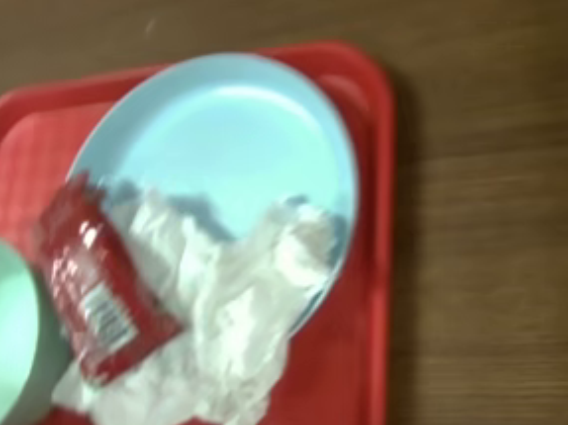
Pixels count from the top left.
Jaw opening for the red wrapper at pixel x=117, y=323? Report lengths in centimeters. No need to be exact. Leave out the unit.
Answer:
5
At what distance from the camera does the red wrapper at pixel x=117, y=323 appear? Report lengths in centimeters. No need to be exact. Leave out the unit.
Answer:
32
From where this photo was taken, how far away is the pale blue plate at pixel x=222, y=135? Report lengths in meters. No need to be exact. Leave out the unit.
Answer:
0.37
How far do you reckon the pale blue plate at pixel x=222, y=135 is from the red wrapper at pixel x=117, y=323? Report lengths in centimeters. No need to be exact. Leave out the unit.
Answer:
12
